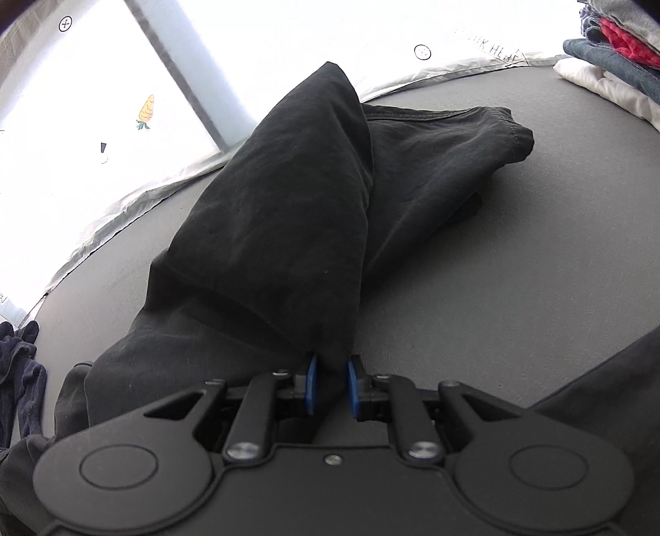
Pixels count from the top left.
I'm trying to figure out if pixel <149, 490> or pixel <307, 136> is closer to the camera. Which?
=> pixel <149, 490>
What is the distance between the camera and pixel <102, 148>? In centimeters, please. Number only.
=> 38.2
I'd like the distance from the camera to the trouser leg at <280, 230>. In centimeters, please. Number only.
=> 13.8
